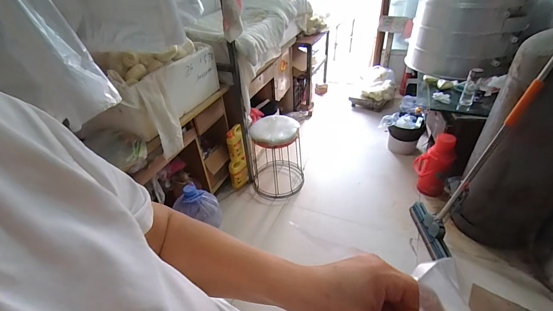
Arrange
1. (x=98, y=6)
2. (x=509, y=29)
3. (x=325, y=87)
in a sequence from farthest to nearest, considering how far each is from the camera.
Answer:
(x=325, y=87) → (x=509, y=29) → (x=98, y=6)

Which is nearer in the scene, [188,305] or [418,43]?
[188,305]

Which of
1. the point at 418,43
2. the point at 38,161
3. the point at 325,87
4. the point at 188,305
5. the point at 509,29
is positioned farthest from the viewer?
the point at 325,87

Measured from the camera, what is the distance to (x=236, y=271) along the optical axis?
28.8 cm

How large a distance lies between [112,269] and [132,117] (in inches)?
40.29

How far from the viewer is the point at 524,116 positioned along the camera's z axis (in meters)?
1.08

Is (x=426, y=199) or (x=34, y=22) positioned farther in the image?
(x=426, y=199)

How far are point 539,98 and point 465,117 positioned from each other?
57.2 centimetres

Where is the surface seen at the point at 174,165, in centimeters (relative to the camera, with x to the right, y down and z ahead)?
(-56.0, 5.5, 153.8)

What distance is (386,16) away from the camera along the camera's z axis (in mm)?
2288

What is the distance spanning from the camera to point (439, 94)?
5.373ft

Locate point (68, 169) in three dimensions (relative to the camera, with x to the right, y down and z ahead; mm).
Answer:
(-137, 9, 185)

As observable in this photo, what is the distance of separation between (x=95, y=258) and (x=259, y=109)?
1.91 meters

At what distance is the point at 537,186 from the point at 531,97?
1.416 ft

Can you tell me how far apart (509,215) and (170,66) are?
65.63 inches

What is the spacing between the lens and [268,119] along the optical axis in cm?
170.4

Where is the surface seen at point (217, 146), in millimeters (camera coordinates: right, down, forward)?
(-357, -56, 1710)

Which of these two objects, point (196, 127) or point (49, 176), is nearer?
point (49, 176)

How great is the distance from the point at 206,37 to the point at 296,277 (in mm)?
1441

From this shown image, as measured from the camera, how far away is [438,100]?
1.65m

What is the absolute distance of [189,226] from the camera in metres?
0.34

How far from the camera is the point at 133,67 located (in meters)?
1.13

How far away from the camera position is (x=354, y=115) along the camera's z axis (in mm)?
2567
